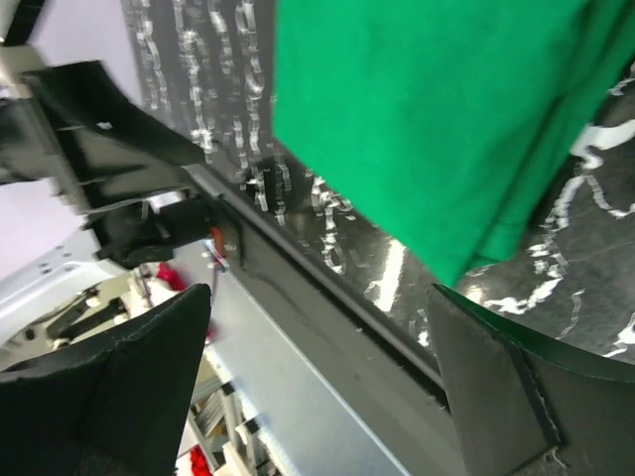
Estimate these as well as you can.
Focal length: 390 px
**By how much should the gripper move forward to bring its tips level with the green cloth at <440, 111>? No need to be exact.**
Around 7 cm forward.

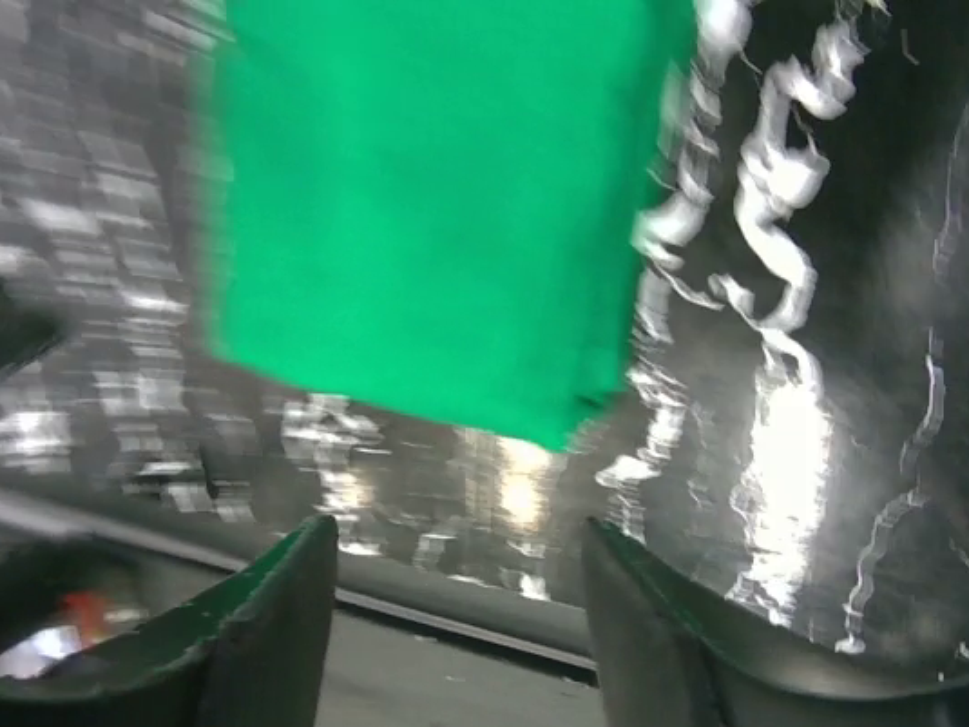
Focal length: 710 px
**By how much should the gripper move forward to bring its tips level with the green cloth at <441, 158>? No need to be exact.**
Around 17 cm forward.

